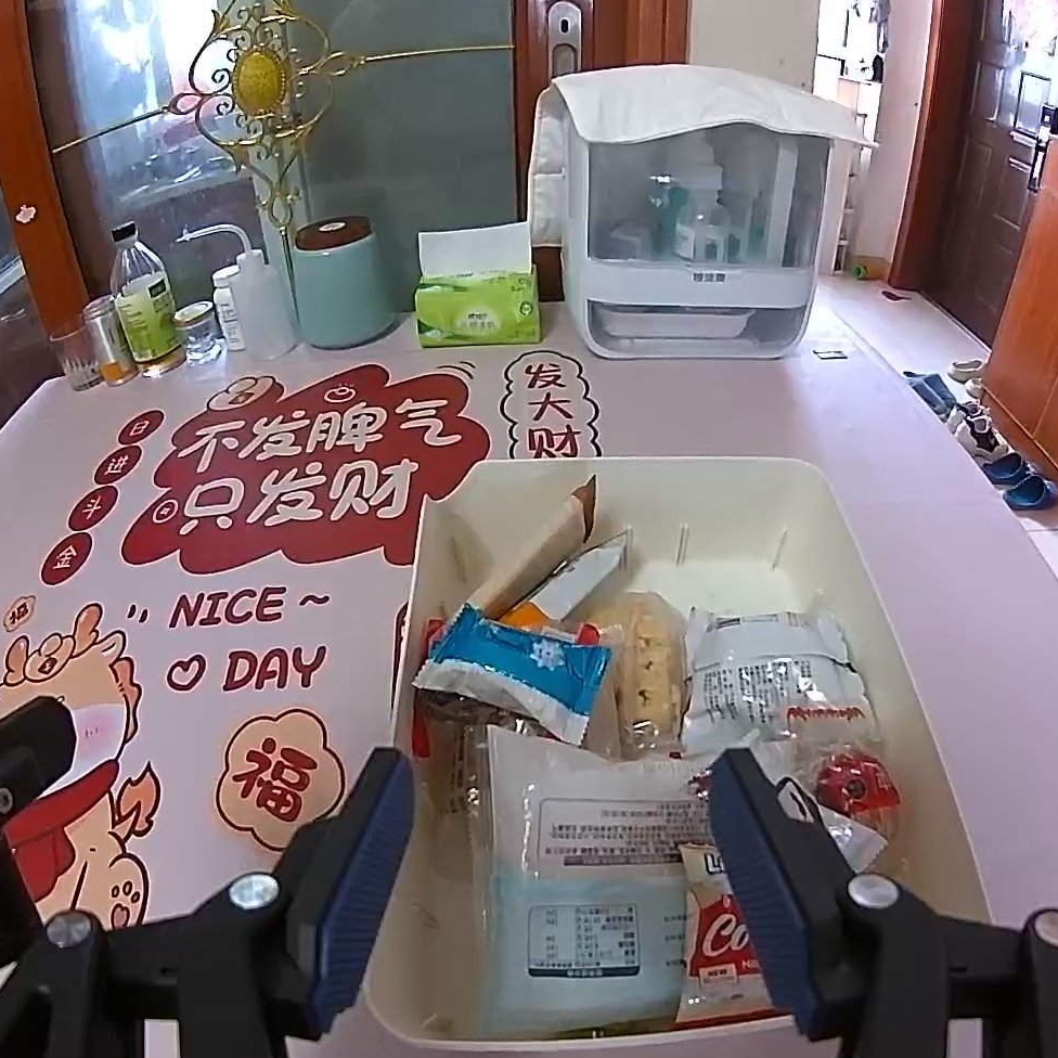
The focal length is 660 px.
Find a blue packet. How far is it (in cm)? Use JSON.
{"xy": [525, 672], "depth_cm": 28.5}
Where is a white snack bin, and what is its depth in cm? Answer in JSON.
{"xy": [723, 534], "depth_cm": 43.8}
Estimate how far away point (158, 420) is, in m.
0.614
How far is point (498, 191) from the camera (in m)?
0.693
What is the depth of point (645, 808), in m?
0.255
